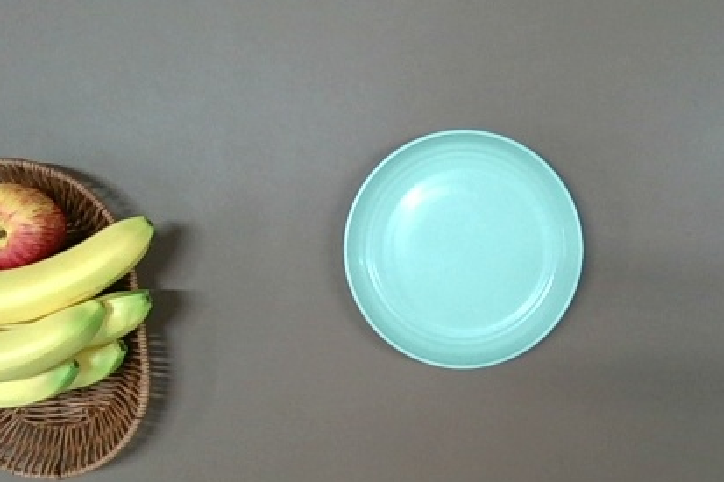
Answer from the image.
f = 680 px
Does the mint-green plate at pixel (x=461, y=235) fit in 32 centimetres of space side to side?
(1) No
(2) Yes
2
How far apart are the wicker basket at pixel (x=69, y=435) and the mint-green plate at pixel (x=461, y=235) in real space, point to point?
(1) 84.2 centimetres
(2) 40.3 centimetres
2
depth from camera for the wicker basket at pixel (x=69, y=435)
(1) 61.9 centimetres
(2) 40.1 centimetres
1
